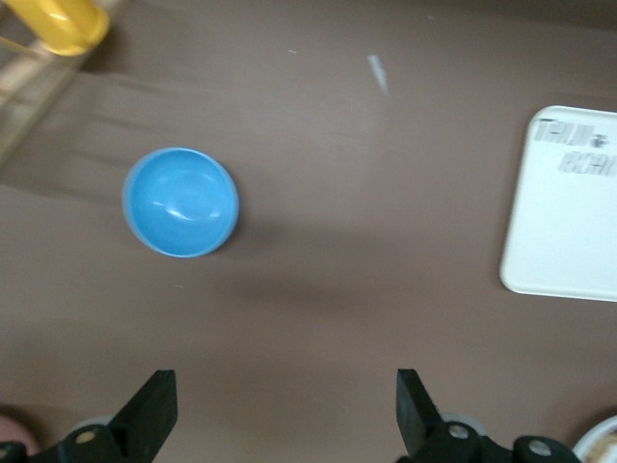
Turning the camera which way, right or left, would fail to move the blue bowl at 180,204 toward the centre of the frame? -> right
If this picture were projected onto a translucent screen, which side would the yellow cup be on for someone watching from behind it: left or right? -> right
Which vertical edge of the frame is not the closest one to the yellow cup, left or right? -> right
